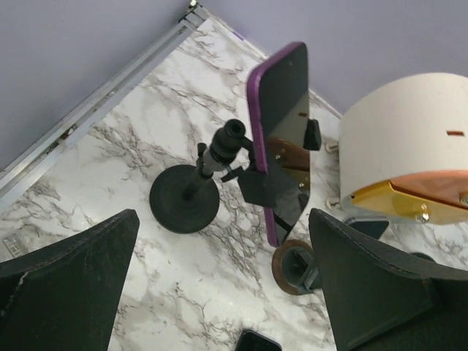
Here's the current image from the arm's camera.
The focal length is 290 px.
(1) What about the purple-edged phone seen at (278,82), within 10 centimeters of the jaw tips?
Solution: Yes.
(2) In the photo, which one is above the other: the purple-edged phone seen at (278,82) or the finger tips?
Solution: The purple-edged phone seen at (278,82).
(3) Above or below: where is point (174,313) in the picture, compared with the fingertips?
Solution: Below.
